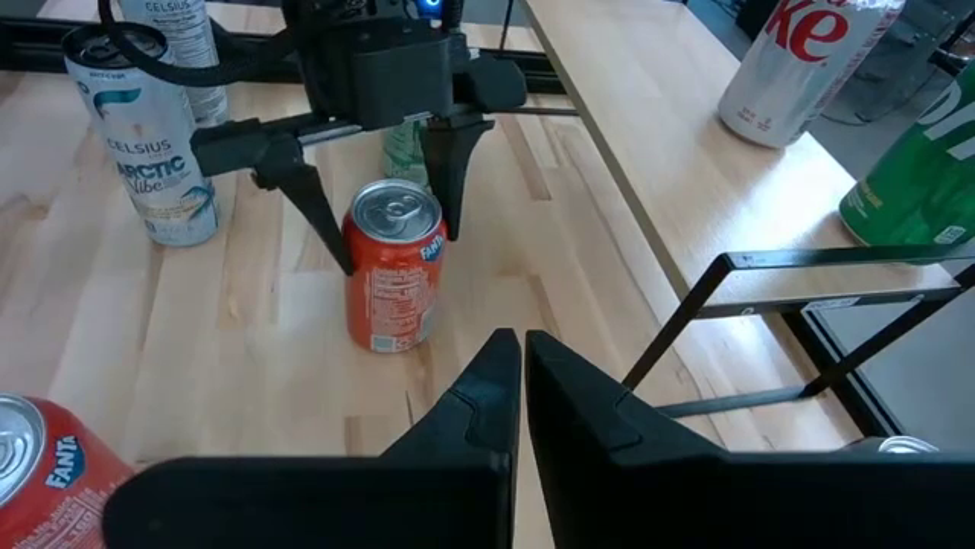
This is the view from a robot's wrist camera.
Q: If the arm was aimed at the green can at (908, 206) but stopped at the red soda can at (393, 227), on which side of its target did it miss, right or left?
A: left
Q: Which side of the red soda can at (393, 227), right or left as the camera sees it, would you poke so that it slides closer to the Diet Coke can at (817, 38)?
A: left
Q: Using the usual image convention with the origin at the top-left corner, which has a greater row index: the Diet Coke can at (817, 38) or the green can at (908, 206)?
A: the green can
